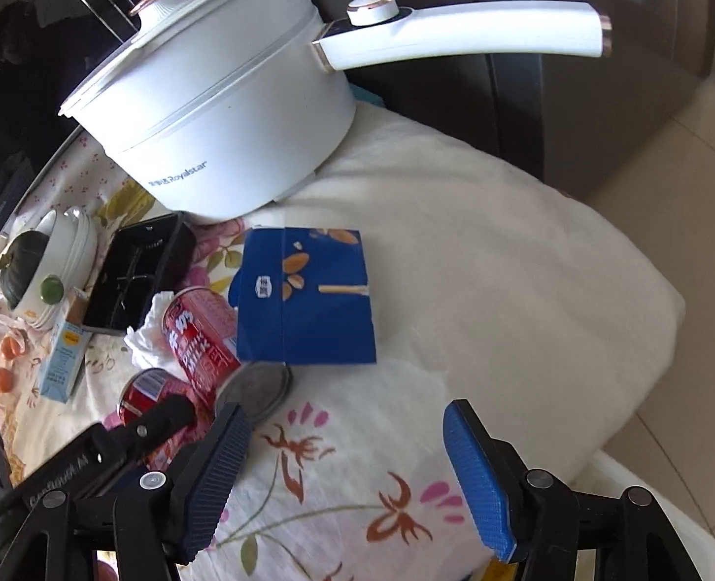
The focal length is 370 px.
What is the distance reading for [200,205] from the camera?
0.28 m

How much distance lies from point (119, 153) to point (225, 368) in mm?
195

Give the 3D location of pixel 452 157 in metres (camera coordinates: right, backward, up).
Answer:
(0.072, -0.259, 0.101)

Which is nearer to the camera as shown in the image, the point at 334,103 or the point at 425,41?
the point at 425,41

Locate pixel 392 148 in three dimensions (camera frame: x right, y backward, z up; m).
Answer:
(0.029, -0.286, 0.117)

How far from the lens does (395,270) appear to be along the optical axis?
22.8 cm

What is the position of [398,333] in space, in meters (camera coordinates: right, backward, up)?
(0.023, -0.207, -0.024)

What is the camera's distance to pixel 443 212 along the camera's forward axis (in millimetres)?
236

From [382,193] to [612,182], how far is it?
523mm

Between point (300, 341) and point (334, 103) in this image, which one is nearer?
point (300, 341)

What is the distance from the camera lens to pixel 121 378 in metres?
0.28

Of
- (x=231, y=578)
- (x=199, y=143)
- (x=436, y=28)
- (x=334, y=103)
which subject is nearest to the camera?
(x=231, y=578)

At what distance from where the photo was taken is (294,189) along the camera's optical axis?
295 millimetres

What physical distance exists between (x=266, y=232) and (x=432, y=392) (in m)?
0.14

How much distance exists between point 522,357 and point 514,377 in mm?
12

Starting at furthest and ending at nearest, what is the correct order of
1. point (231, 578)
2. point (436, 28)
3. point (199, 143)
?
point (199, 143)
point (436, 28)
point (231, 578)

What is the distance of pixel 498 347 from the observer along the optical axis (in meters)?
0.18

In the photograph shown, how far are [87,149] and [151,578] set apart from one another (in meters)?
0.56

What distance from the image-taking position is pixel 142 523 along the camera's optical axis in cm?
4.6

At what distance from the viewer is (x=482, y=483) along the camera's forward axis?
0.07 meters

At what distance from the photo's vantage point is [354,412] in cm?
19.3

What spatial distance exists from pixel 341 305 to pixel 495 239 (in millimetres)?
102
